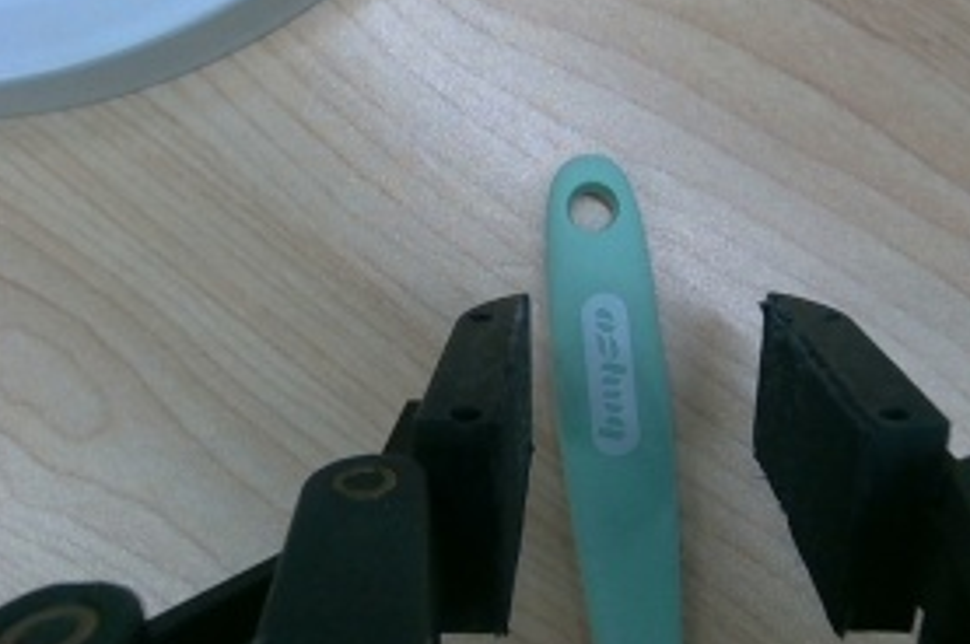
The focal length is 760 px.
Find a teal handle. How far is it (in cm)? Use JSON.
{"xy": [614, 393], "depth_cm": 11.9}
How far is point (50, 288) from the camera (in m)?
0.12
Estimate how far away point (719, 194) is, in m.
0.13
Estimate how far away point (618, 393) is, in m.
0.12
